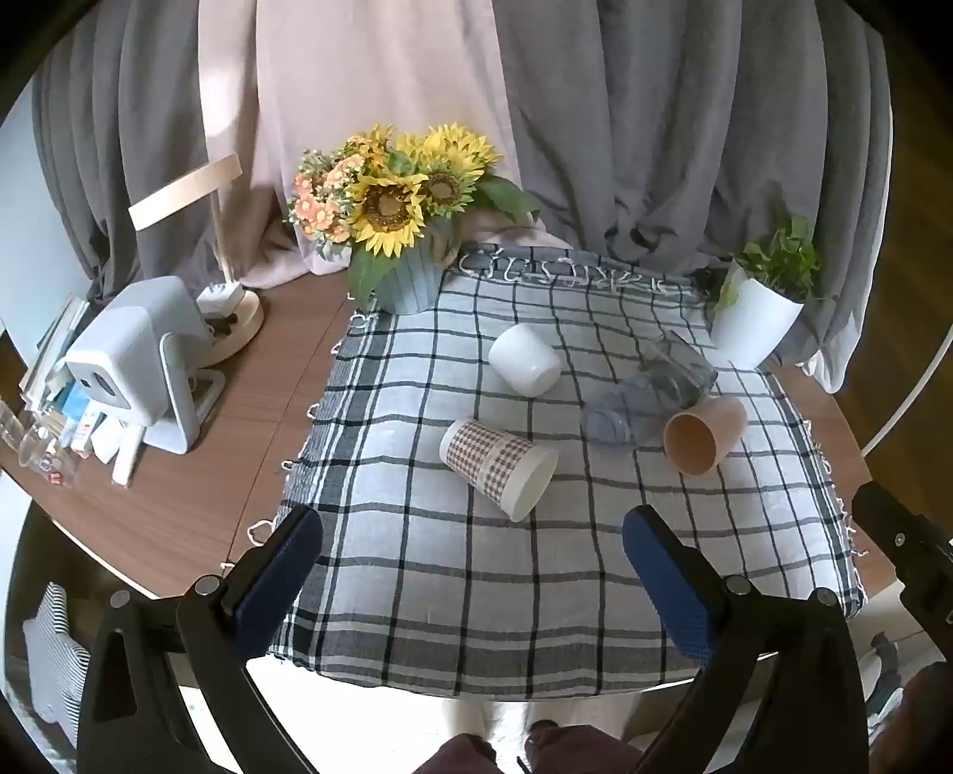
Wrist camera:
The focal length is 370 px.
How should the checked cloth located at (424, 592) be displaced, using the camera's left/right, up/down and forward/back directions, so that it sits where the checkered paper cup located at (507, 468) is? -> 6.9 cm to the right; 10.7 cm up; 1.5 cm forward
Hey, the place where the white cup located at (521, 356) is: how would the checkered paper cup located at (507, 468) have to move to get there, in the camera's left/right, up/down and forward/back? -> 2.5 cm to the right; 10.5 cm up; 10.1 cm forward
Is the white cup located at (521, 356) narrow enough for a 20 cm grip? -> Yes
